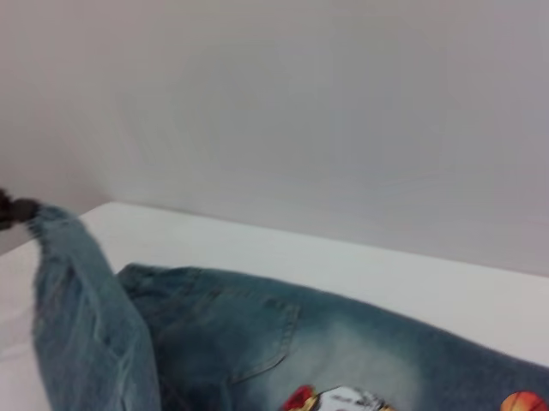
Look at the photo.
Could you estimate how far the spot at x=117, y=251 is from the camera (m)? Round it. 0.74 metres
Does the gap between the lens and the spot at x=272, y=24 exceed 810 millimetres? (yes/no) No
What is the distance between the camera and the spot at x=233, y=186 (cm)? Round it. 65 centimetres
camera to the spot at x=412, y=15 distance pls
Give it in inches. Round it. 15 inches
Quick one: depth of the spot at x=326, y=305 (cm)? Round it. 49 centimetres
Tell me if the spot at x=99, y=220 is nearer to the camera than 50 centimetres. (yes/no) No
